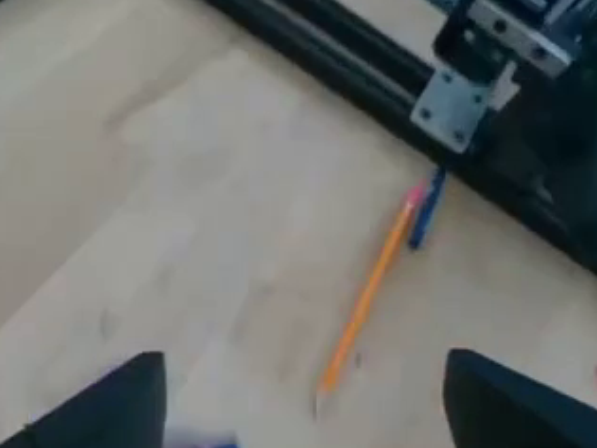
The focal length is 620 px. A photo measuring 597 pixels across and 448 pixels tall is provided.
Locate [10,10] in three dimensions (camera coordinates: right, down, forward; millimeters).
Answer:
(-194, -143, 410)

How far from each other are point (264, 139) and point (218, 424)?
0.202 m

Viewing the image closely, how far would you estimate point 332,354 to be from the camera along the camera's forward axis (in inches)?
14.36

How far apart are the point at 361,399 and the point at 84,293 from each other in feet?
0.556

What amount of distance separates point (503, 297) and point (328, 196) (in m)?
0.141

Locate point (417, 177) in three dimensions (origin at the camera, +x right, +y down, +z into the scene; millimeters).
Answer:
(87, -34, 468)

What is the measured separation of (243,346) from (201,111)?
17.1 centimetres

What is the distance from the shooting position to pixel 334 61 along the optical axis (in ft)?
1.585

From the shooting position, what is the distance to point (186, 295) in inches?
13.76

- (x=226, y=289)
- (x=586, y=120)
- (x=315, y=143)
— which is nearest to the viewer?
(x=586, y=120)

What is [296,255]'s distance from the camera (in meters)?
0.392

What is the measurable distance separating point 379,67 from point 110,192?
0.804 ft

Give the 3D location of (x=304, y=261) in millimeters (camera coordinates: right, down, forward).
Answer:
(3, 24, 392)

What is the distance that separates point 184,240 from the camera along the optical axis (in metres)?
0.368

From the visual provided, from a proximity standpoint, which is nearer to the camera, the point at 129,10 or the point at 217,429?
the point at 217,429

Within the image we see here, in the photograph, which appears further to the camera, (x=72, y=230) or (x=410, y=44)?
(x=410, y=44)

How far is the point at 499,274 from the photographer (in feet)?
1.469

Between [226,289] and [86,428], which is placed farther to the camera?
[226,289]

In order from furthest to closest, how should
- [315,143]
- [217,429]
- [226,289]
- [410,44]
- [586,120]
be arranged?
[410,44] → [315,143] → [226,289] → [217,429] → [586,120]

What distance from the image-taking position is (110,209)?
360mm

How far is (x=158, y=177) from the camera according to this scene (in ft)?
1.260

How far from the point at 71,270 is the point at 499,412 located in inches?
11.39

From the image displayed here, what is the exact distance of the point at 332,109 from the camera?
0.473m
